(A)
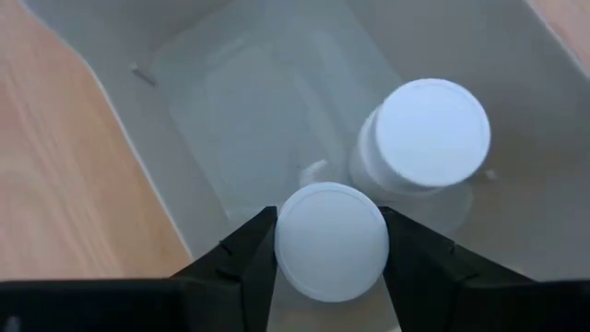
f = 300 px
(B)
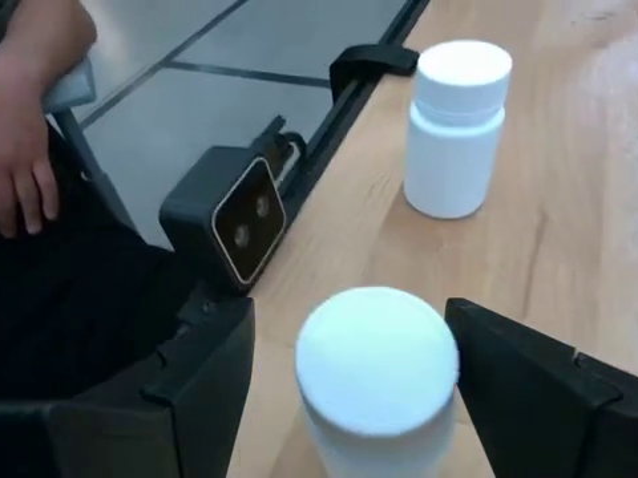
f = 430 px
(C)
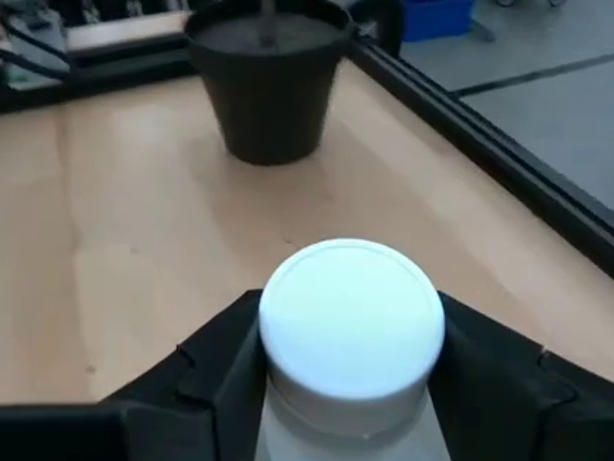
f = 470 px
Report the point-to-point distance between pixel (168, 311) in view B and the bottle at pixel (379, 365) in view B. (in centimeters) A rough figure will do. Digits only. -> 38
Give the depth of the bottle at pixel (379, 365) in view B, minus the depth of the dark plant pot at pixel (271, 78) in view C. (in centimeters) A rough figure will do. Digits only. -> -22
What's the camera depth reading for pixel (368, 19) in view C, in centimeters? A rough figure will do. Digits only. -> 53
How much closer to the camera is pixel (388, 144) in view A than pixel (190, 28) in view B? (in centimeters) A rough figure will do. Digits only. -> 240
